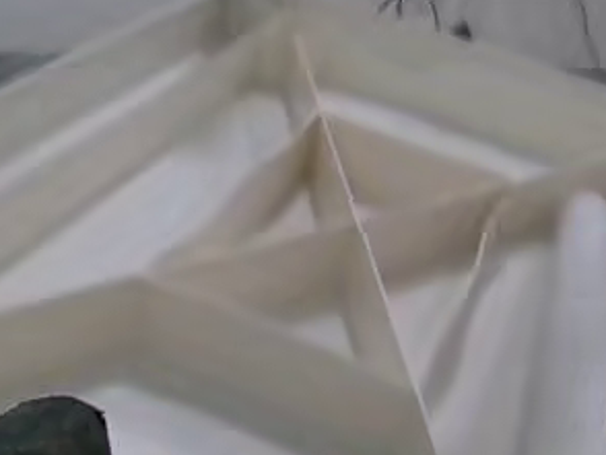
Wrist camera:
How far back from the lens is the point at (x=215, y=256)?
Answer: 0.289 meters
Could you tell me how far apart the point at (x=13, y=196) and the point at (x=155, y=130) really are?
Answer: 0.099 meters
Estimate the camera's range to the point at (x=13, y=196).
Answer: 0.322 meters
